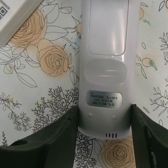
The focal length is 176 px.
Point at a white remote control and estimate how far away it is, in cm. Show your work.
Pixel: (106, 46)
Edges: (79, 58), (135, 59)
Span in the image = √((135 − 79)² + (59 − 58)²) = 56 px
Real span ≈ 4.3 cm
Distance from the camera = focal length × real span ÷ span in the image = 176 × 4.3 ÷ 56 = 13.5 cm
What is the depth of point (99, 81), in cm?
13.1
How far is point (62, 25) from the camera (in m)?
0.15
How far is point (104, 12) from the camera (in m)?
0.12
